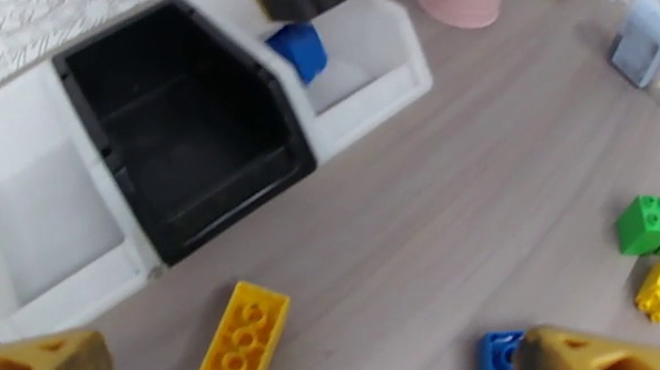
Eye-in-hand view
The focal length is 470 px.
Looking at this photo, which side of the blue lego seen at <496, 349> holds the yellow brick seen at <246, 339>, right or left?
left

Could the gripper sweep through the whole left half of the photo and hit the blue lego seen at <496, 349>?
no

